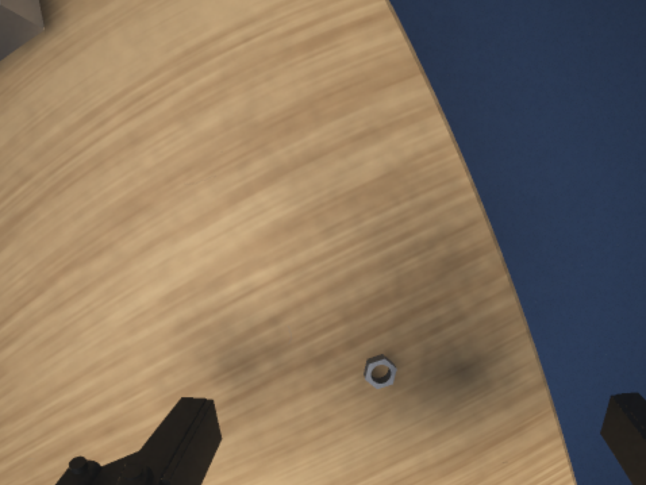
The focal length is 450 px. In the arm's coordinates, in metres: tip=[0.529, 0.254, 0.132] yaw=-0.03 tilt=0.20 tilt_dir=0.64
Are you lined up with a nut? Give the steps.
Nut: pixel (381, 380)
Spot straight below the gripper: (393, 373)
Offset right in the image ≈ -0.004 m
Offset up in the image ≈ -0.003 m
Image right, in the arm's axes = (cos(yaw), sin(yaw)) = (cos(-0.03), sin(-0.03)) = (1.000, -0.030)
Image up, in the arm's axes = (-sin(yaw), cos(yaw)) = (0.030, 1.000)
Move = offset right × image right + offset up × image up = -0.004 × (1.000, -0.030) + (-0.003) × (0.030, 1.000) = (-0.004, -0.003) m
Goal = tip + move = (0.529, 0.254) + (-0.004, -0.003) = (0.525, 0.251) m
Distance to move = √((-0.004)² + (-0.003)²) = 0.005 m
Lined up (within 0.02 m)? 0.005 < 0.02, so yes
